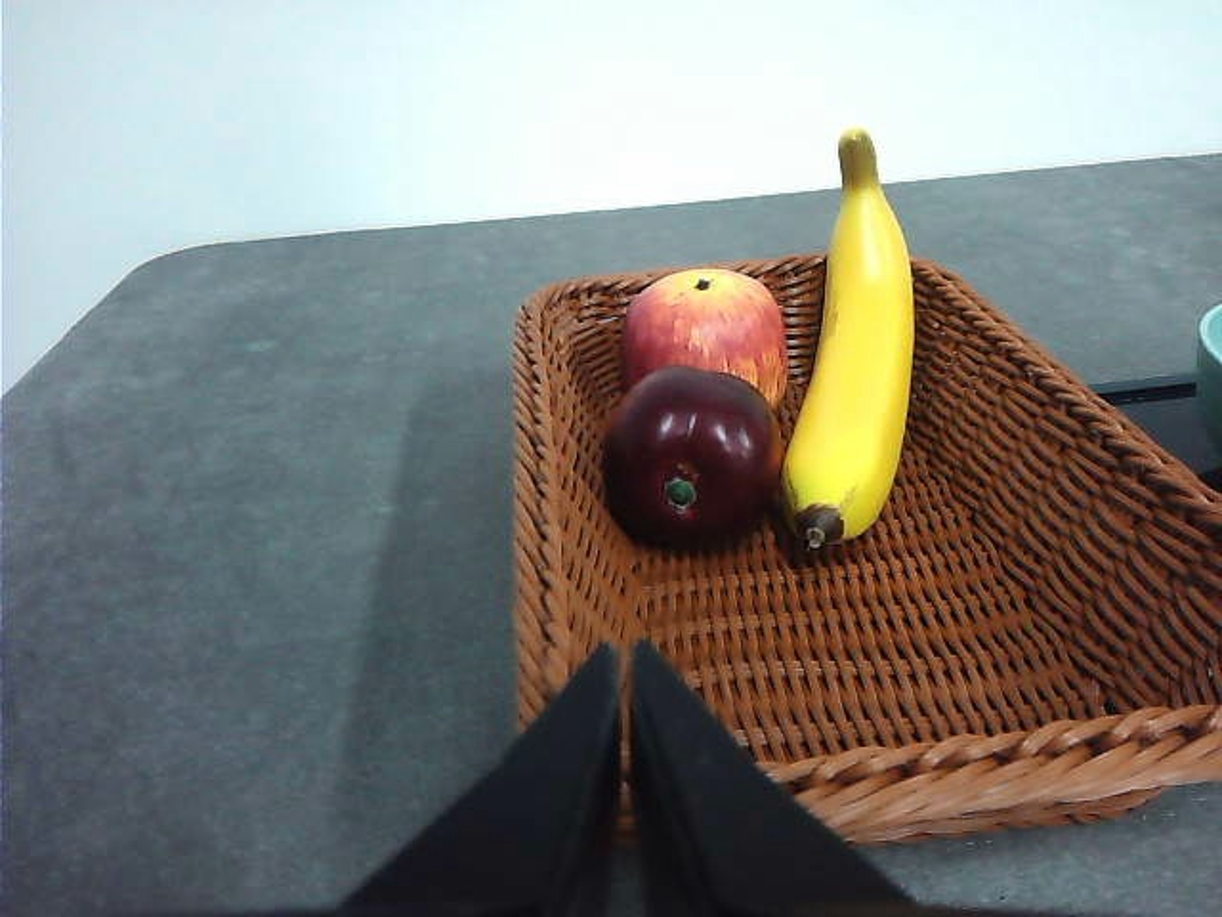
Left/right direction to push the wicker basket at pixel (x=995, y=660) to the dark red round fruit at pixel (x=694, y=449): left.
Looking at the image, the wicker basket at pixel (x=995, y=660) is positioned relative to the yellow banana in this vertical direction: down.
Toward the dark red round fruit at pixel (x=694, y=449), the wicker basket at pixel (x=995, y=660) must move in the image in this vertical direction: up.
